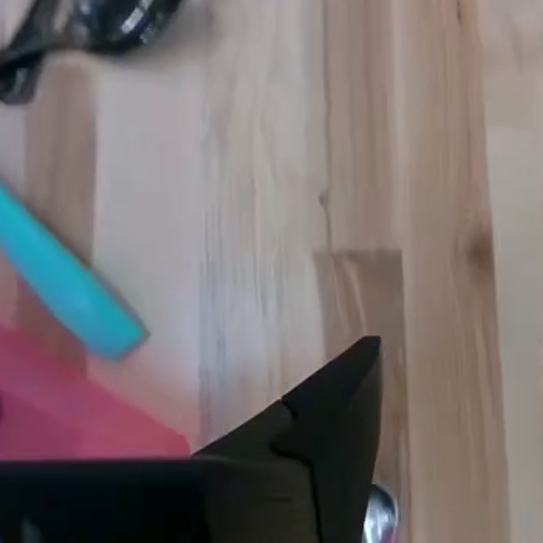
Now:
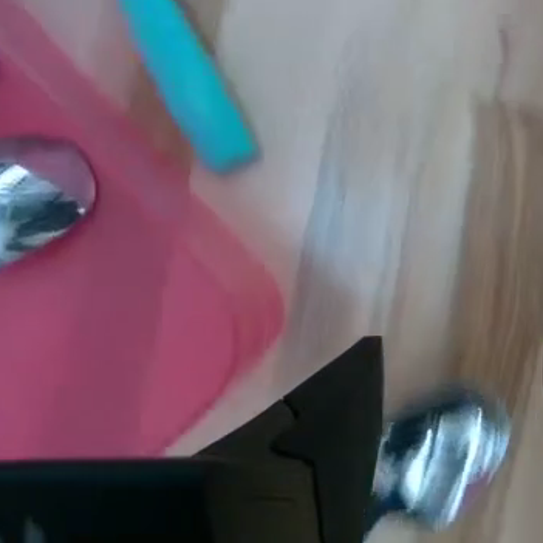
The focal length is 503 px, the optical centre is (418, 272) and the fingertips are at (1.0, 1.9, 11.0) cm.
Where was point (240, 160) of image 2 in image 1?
[134, 344]
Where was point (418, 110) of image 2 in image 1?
[270, 270]
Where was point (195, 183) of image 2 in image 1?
[93, 371]
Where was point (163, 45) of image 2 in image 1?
[38, 261]
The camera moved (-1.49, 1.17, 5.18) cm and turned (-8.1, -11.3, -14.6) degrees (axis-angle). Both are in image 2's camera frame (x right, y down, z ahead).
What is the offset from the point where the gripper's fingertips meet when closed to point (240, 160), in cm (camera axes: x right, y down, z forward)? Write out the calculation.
In image 1: (134, 344)
Lens distortion: small
Without the rotation = (134, 344) rotated by (8.1, 11.3, 14.6) degrees = (253, 214)
Disparity in y = 214 − 160 = 54 px
Pixels from centre = 214 − 272 = -58 px
Depth = (focal length × move down − pixels from centre × move ahead) ÷ disparity = (503 × 1.17 − (-58) × 5.18) ÷ 54 = (588.51 − (-300.44)) ÷ 54 = 888.95 ÷ 54 = 16.5 cm
Right of the camera = (x − centre x) × depth ÷ focal length = (240 − 418) × 16.5 ÷ 503 = -5.8 cm
Down from the camera = (y − centre y) × depth ÷ focal length = (160 − 272) × 16.5 ÷ 503 = -3.7 cm
From the fingertips = (right, down, depth) − fingertips = (-5.8, -3.7, 16.5) − (1.0, 1.9, 11.0) = (-6.8, -5.6, 5.5) cm
Between the fingers? no
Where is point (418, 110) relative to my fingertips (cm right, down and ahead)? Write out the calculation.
In image 1: (270, 270)
Lens distortion: small
Without the rotation = (270, 270) rotated by (8.1, 11.3, 14.6) degrees = (385, 176)
Disparity in y = 176 − 110 = 66 px
Pixels from centre = 176 − 272 = -96 px
Depth = (focal length × move down − pixels from centre × move ahead) ÷ disparity = (503 × 1.17 − (-96) × 5.18) ÷ 66 = (588.51 − (-497.28)) ÷ 66 = 1085.79 ÷ 66 = 16.5 cm
Right of the camera = (x − centre x) × depth ÷ focal length = (418 − 418) × 16.5 ÷ 503 = 0.0 cm
Down from the camera = (y − centre y) × depth ÷ focal length = (110 − 272) × 16.5 ÷ 503 = -5.3 cm
From the fingertips = (right, down, depth) − fingertips = (0.0, -5.3, 16.5) − (1.0, 1.9, 11.0) = (-1.0, -7.2, 5.5) cm
Between the fingers? no
